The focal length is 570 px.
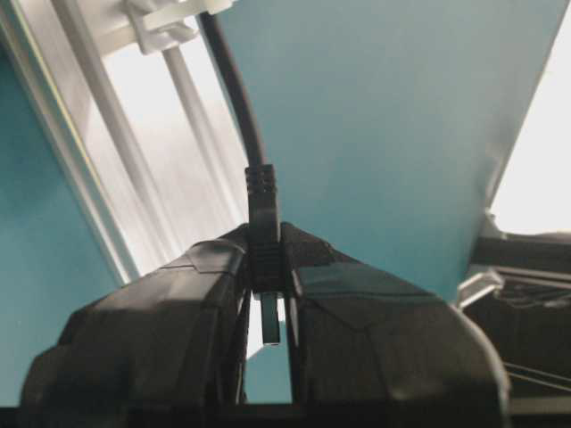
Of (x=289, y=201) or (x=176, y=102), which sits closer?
(x=176, y=102)

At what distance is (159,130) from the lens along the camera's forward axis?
20.0 cm

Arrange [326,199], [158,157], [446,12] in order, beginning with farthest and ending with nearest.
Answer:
1. [446,12]
2. [326,199]
3. [158,157]

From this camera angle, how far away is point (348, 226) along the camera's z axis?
0.30 metres

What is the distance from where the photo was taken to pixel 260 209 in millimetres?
138

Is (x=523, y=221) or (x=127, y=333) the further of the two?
(x=523, y=221)

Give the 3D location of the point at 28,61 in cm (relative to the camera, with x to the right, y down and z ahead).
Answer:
(-7.9, -4.8, 18.1)

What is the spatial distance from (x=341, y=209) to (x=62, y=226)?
14.4cm

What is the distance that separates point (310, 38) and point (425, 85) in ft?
0.30

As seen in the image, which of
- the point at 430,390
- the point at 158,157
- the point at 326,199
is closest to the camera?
the point at 430,390

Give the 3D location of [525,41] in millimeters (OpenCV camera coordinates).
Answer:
(178, -120, 401)

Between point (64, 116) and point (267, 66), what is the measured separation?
109 millimetres

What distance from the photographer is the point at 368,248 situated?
0.31 meters

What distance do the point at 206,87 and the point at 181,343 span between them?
0.14 meters

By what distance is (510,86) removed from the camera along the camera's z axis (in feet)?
1.29

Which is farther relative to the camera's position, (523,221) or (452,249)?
(523,221)

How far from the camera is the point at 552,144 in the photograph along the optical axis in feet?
1.42

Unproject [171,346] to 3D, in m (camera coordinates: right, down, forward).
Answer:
(-0.014, 0.019, 0.080)

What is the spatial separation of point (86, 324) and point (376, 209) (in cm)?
24.5

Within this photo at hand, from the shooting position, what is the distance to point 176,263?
0.12 meters

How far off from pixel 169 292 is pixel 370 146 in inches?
8.85

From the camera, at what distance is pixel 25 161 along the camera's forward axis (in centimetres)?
19.7

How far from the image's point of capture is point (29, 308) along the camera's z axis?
0.20 m
